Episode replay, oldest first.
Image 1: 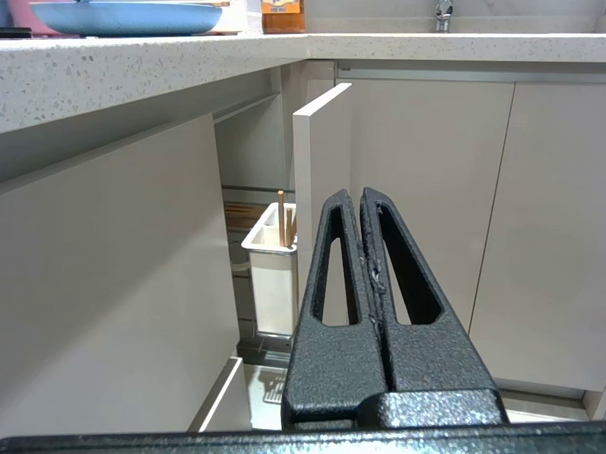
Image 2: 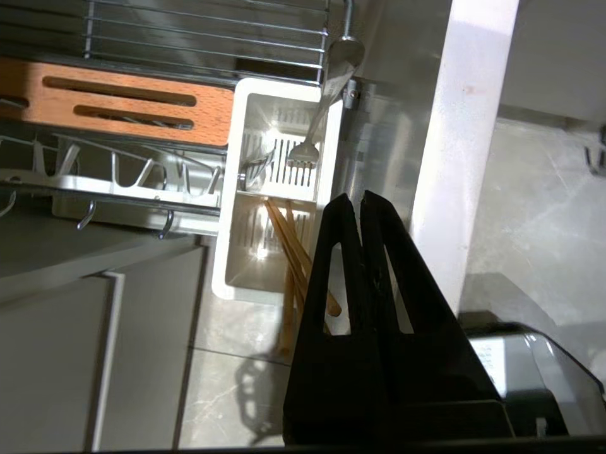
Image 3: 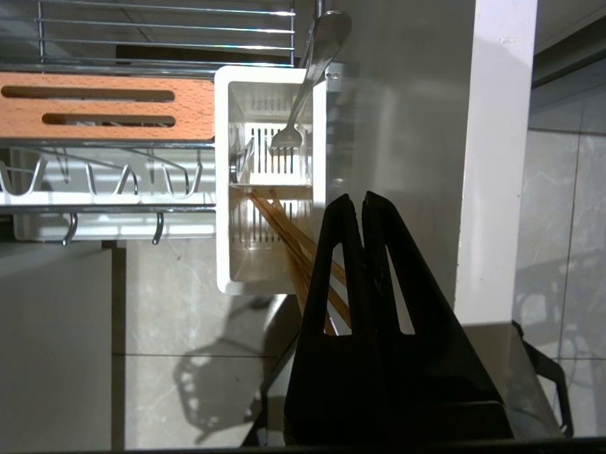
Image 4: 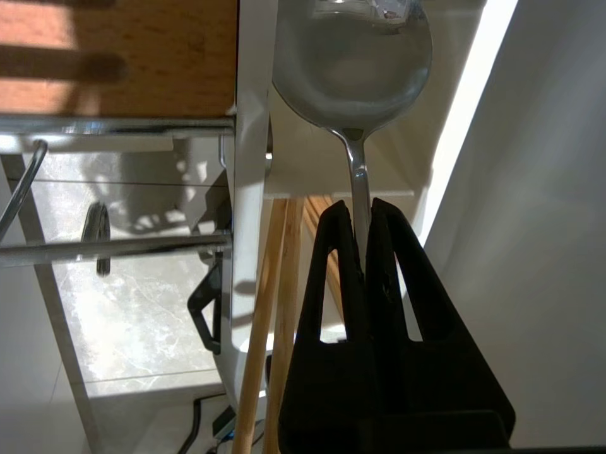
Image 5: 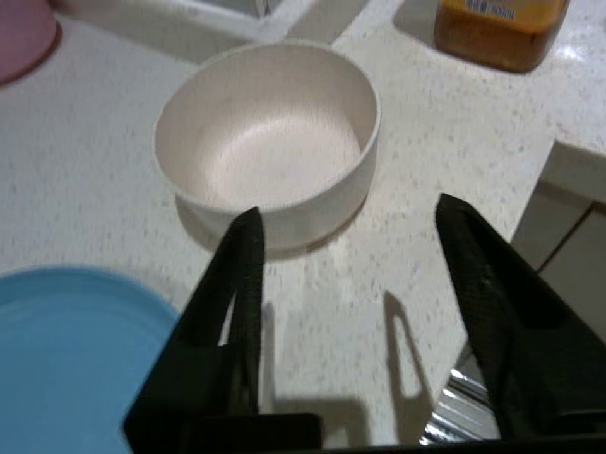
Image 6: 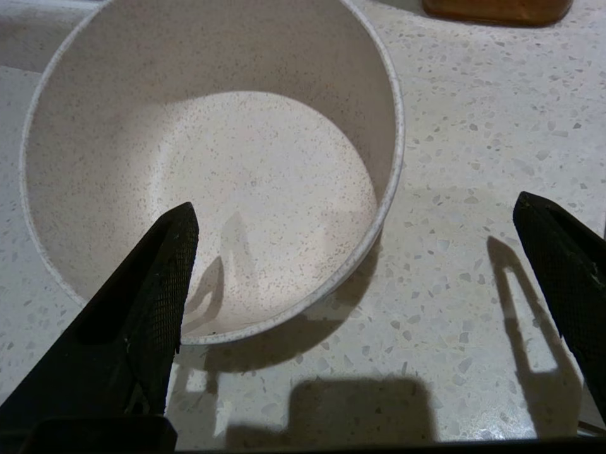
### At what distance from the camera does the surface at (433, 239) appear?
~0.158 m

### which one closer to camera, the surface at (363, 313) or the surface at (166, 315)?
the surface at (166, 315)

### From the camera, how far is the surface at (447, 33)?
~0.210 m

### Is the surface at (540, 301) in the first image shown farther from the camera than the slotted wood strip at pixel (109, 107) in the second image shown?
yep

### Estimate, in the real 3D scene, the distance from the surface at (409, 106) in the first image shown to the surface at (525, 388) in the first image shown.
~0.753 m

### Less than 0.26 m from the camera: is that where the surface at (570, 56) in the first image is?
nope

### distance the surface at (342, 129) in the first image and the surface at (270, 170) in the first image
~0.205 m

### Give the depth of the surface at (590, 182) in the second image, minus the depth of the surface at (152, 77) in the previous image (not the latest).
0.519 m

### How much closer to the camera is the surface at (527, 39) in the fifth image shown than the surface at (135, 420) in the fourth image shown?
0.939 m

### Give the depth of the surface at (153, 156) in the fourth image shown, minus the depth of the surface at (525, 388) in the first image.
-0.251 m

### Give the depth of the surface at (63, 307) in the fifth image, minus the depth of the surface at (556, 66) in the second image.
-0.341 m

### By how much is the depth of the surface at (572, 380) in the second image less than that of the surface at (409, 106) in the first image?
0.120 m

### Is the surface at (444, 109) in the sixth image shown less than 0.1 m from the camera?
nope

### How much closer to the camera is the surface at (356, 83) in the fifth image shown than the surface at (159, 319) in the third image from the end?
0.729 m

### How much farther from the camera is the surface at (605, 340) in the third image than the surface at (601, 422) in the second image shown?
0.310 m

